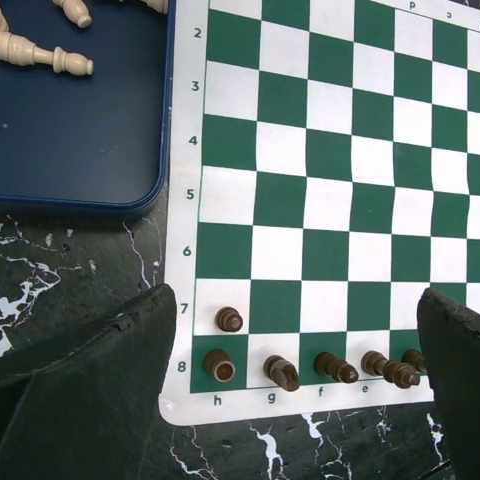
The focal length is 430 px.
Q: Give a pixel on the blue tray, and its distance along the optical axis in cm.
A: (16, 140), 25 cm
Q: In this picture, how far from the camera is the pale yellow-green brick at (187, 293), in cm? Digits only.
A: not in view
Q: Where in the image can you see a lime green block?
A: not in frame
